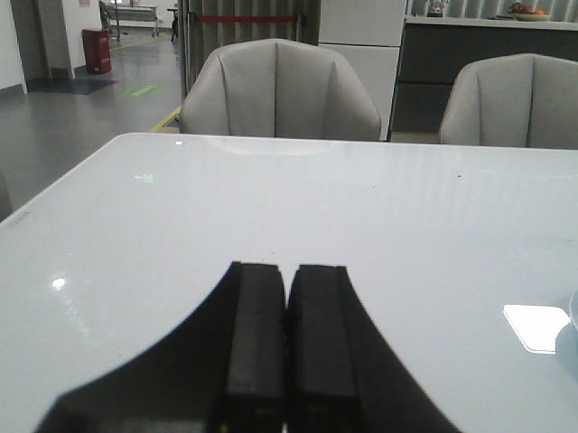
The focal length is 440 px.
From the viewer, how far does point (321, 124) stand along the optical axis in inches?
46.30

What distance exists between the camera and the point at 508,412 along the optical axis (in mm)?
308

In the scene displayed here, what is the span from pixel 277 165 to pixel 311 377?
0.69m

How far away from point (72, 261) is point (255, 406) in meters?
0.45

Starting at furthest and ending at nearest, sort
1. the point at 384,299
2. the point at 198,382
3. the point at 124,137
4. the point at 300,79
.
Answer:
1. the point at 300,79
2. the point at 124,137
3. the point at 384,299
4. the point at 198,382

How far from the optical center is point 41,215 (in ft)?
1.82

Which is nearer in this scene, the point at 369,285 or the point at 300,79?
the point at 369,285

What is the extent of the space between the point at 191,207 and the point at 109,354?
0.27 meters

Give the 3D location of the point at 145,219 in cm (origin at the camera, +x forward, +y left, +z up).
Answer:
(55.6, 18.0, -2.9)

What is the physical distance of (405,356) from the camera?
0.35m

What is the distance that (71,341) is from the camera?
35.6 centimetres

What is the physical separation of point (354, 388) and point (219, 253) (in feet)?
1.39

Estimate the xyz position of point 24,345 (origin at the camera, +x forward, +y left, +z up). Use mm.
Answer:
(351, 208, -117)

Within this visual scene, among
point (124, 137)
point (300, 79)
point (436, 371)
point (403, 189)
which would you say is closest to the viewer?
point (436, 371)

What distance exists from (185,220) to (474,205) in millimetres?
403

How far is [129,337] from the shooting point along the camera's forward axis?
0.36 metres

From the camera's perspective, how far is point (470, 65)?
43.74 inches

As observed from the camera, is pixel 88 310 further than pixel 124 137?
No

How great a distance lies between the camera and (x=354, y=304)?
97 mm

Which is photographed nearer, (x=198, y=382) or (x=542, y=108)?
(x=198, y=382)

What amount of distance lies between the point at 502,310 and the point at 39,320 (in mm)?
410

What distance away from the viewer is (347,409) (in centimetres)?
7.1

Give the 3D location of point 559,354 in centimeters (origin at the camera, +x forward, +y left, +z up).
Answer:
(36.3, -22.0, -12.8)
